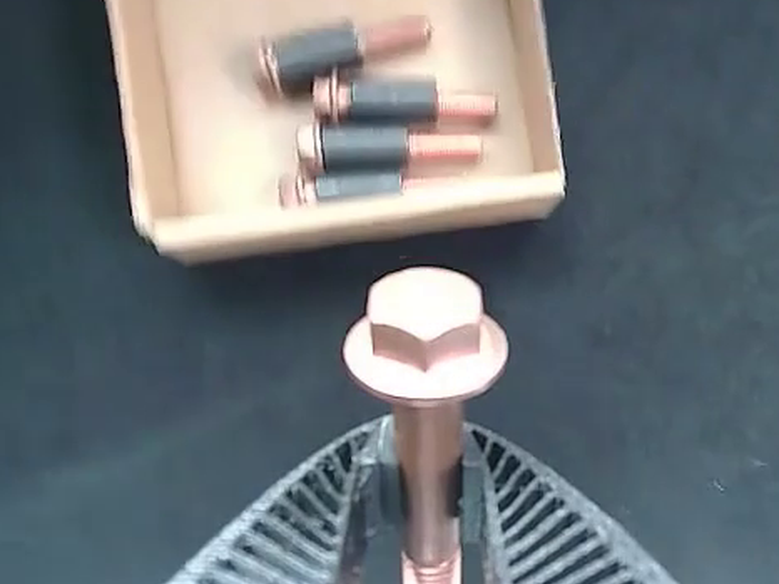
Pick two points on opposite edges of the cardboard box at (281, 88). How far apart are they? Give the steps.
Actual size ≈ 15.7 cm
Edges: (123, 108), (547, 55)
Apparent size = √((547 − 123)² + (108 − 55)²) = 427 px
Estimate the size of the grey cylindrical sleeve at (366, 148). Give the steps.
Actual size ≈ 3.3 cm
Edges: (321, 148), (407, 148)
Apparent size = 407 − 321 = 86 px
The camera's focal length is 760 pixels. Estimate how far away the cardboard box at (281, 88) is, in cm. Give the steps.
Distance = focal length × actual size ÷ apparent size = 760 × 15.7 ÷ 427 = 27.9 cm
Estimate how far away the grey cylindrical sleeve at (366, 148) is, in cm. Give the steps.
Distance = focal length × actual size ÷ apparent size = 760 × 3.3 ÷ 86 = 29.2 cm
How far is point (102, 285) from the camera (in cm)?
28.7
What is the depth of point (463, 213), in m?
0.30
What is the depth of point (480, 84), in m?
0.32
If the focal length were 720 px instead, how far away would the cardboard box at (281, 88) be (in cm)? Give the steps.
Distance = focal length × actual size ÷ apparent size = 720 × 15.7 ÷ 427 = 26.5 cm
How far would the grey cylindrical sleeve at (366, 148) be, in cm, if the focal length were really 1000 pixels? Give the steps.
Distance = focal length × actual size ÷ apparent size = 1000 × 3.3 ÷ 86 = 38.4 cm
